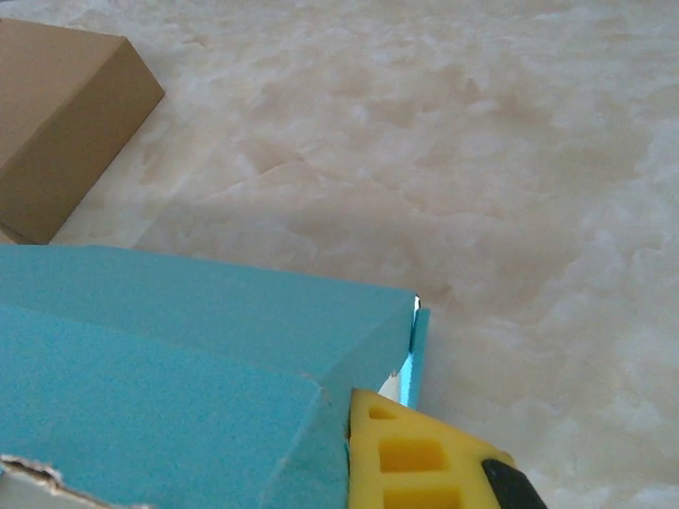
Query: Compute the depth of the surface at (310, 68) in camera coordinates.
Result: 12.4 inches
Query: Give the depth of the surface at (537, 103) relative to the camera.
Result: 10.1 inches
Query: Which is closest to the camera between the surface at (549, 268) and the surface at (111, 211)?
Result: The surface at (549, 268)
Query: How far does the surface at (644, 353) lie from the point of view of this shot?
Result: 7.2 inches
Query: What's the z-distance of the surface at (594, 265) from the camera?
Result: 8.0 inches
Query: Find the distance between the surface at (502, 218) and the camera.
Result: 8.9 inches
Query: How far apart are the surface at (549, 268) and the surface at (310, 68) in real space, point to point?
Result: 8.8 inches
